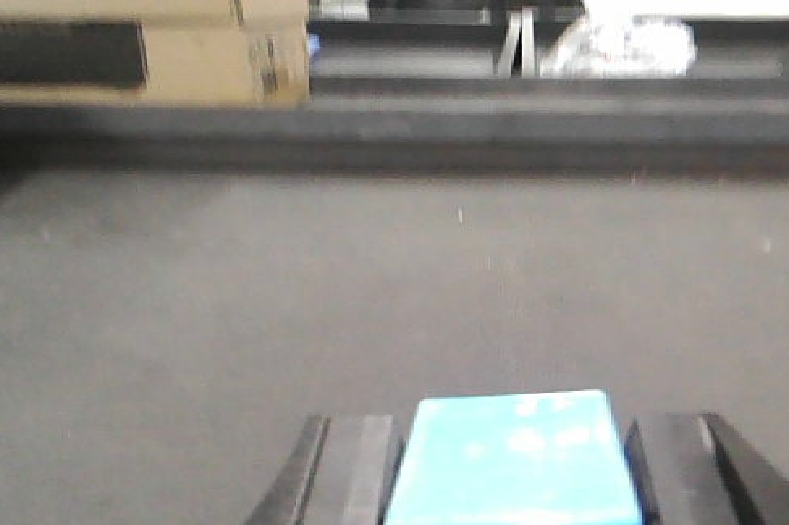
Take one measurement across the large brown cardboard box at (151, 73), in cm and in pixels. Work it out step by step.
Actual size ≈ 8.5 cm
Endpoints: (151, 25), (151, 104)
Size in pixels = 104 - 25 = 79 px
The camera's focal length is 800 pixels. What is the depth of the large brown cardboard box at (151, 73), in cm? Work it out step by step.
Distance = focal length * actual size / size in pixels = 800 * 8.5 / 79 = 86.1 cm
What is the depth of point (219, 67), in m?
0.88
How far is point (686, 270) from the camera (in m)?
0.70
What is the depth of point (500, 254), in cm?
73.2
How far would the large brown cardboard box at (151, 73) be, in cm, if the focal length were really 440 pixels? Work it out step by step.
Distance = focal length * actual size / size in pixels = 440 * 8.5 / 79 = 47.3 cm
